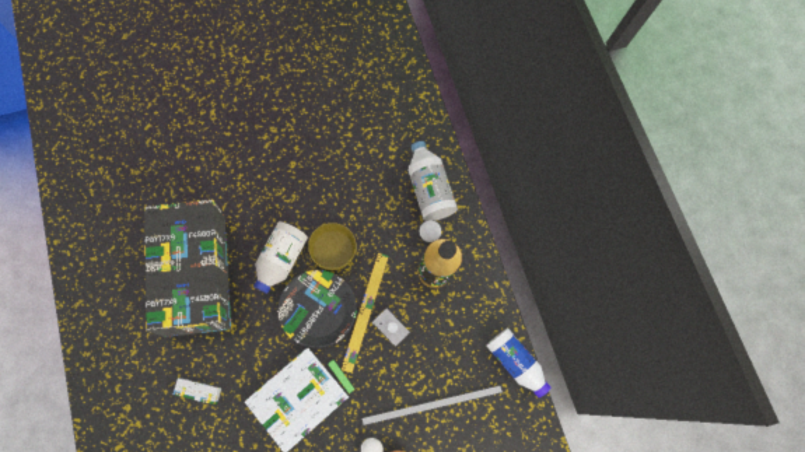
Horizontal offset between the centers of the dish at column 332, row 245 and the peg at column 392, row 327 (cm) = 19.6
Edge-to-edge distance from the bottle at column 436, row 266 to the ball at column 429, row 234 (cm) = 2.5
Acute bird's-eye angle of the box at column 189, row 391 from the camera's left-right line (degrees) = 12
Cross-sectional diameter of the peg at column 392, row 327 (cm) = 1.9
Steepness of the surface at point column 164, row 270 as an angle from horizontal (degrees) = 0
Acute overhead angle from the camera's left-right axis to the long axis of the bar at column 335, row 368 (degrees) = 52
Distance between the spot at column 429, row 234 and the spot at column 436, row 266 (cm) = 12.8
